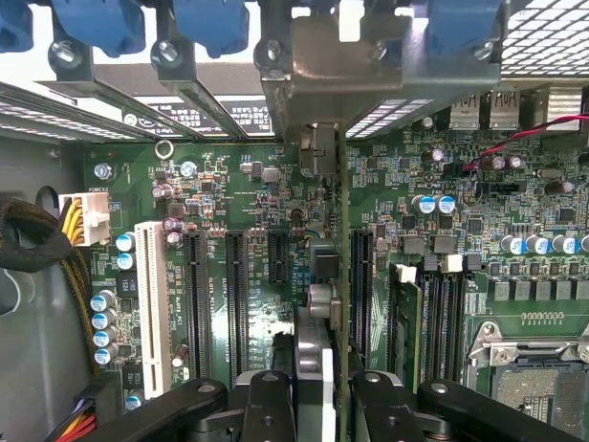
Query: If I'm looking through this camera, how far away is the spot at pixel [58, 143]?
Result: 168mm from the camera.
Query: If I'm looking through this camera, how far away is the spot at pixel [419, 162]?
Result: 184mm from the camera.
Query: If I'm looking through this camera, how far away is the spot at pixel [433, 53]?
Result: 71mm from the camera.
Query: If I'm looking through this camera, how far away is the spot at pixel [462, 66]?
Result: 74mm from the camera.
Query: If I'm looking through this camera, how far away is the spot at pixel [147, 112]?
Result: 112mm from the camera.
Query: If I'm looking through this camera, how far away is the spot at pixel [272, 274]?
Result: 185mm from the camera.
